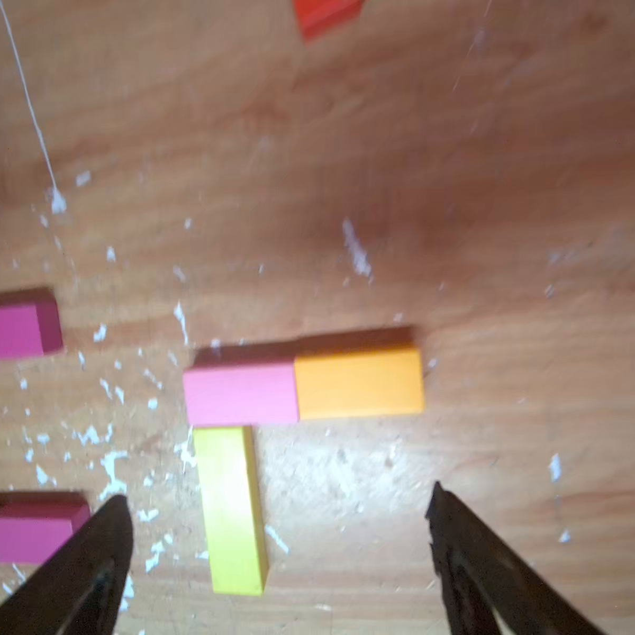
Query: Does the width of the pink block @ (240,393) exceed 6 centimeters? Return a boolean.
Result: false
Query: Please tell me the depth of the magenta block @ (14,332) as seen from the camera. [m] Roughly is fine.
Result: Estimated at 0.21 meters.
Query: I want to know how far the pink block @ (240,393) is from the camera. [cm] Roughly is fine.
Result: Approximately 19 centimeters.
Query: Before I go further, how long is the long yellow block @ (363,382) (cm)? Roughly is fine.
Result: 6 centimeters.
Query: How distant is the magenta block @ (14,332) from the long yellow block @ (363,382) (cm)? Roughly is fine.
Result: It comes to 20 centimeters.
